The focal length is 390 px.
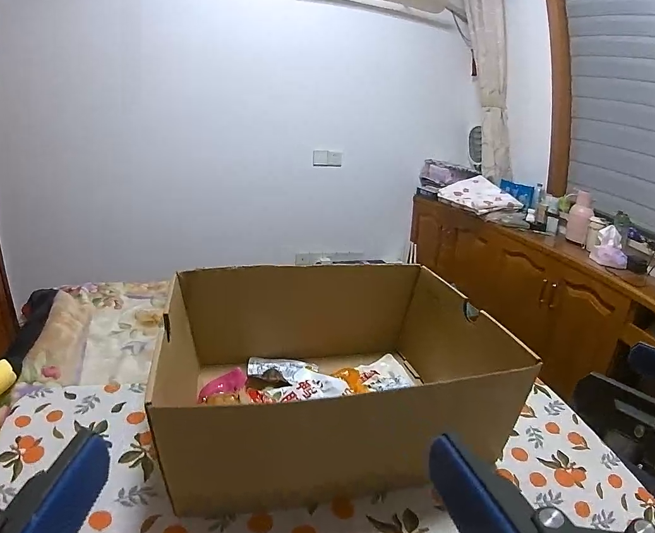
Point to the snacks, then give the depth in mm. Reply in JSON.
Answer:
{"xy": [305, 379], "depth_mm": 382}

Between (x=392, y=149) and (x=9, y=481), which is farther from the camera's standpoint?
(x=392, y=149)

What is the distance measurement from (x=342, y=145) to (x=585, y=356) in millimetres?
1652

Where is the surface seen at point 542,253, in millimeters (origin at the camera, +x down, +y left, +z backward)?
(-85, -912, -1463)

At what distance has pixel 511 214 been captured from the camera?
181.4 cm

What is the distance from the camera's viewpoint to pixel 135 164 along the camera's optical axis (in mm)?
1824

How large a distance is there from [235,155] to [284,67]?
568 mm

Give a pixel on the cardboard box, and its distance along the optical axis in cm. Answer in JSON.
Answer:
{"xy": [336, 446], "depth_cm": 24.6}

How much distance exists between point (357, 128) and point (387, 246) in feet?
2.524

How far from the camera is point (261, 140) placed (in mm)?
2020

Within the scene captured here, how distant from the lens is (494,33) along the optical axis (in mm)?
1817

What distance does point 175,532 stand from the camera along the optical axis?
22.7 cm

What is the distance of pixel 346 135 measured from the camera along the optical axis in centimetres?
216.8

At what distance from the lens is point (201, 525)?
0.784ft

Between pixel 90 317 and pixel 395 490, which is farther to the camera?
pixel 90 317

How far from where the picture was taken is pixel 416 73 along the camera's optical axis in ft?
7.117

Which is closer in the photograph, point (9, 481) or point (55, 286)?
point (9, 481)

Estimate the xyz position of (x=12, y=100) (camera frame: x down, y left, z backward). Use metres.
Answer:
(-0.991, 1.612, -1.435)

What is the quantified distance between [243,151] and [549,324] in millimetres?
1707
